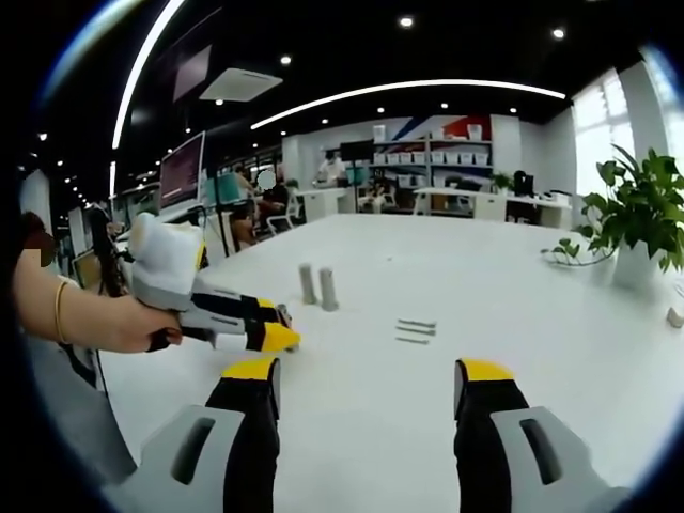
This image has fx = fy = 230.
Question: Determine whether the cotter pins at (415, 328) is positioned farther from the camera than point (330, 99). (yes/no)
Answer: no

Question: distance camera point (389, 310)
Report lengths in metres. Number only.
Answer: 0.329

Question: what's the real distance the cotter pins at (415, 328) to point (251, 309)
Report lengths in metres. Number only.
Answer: 0.204

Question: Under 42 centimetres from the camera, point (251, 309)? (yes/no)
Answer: yes

